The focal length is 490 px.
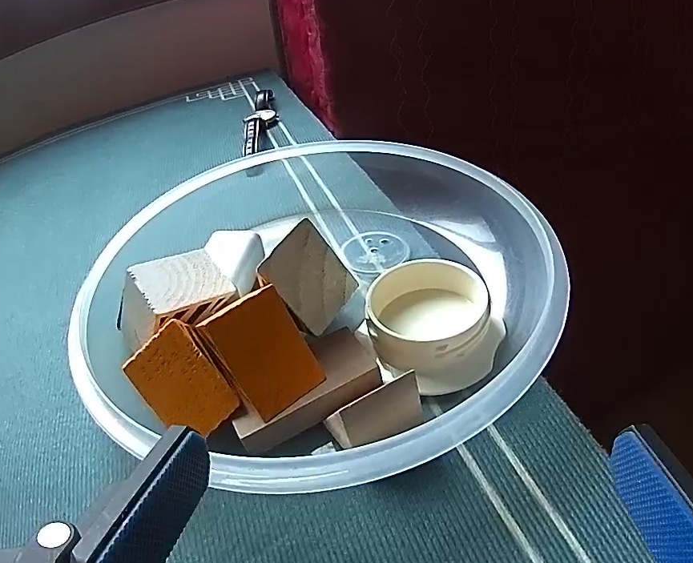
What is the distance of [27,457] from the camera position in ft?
0.60

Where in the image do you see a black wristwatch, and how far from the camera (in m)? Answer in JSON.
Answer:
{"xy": [255, 127], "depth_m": 0.391}

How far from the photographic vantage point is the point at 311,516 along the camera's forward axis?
16.0 centimetres

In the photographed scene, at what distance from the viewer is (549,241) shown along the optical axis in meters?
0.21

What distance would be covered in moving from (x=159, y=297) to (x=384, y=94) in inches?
12.15

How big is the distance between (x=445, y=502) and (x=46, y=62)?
2.192 ft

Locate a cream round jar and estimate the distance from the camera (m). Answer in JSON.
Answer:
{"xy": [431, 311], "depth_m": 0.213}

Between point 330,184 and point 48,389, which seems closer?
point 48,389

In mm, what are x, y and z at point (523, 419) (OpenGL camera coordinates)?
(68, -54, -178)

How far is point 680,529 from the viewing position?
0.216 ft

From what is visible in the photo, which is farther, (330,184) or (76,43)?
(76,43)

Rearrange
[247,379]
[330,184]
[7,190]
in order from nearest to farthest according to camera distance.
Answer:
[247,379], [330,184], [7,190]

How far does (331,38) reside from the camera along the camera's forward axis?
0.39m

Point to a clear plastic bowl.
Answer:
(543,235)

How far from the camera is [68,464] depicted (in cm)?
18.1

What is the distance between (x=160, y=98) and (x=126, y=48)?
89 mm

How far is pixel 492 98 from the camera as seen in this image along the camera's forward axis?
1.481 ft

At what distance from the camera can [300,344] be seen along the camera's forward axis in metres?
0.18

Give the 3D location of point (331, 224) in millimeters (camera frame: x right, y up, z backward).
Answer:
(-9, 34, -297)

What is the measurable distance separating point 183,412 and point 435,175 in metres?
0.19
